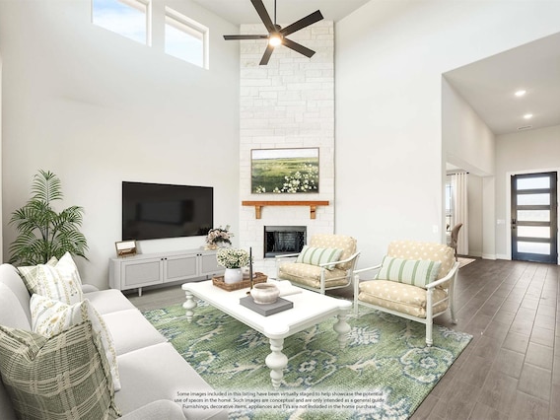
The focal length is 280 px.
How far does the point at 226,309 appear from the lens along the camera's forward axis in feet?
7.97

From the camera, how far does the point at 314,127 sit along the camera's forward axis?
5465 mm

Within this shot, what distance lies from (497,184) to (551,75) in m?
3.74

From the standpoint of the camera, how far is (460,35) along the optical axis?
4.01 meters

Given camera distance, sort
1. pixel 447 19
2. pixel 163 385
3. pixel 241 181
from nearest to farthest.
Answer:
1. pixel 163 385
2. pixel 447 19
3. pixel 241 181

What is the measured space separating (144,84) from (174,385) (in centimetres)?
456

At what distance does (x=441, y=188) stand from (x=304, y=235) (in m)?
2.48

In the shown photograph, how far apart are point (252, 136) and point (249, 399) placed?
4.59 metres

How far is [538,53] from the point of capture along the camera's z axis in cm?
368

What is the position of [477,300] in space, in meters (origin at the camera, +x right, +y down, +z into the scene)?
(2.71, 1.24, 3.89)

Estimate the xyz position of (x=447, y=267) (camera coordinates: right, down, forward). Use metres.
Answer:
(1.77, 0.61, 3.01)

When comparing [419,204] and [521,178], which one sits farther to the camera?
[521,178]

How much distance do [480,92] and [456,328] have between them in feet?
13.3

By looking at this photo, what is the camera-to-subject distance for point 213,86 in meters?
5.34

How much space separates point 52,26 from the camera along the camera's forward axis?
3.74 metres

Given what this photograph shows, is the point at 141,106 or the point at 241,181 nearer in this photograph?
the point at 141,106

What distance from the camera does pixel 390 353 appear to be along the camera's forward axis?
246 centimetres

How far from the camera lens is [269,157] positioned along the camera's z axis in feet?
18.1

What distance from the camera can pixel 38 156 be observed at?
3.63m

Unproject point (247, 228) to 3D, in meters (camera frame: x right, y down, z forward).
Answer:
(-0.63, 0.36, 5.57)

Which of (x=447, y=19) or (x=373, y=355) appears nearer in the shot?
(x=373, y=355)

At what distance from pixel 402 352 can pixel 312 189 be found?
134 inches

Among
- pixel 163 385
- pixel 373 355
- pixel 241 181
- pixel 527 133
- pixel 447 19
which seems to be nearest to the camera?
pixel 163 385
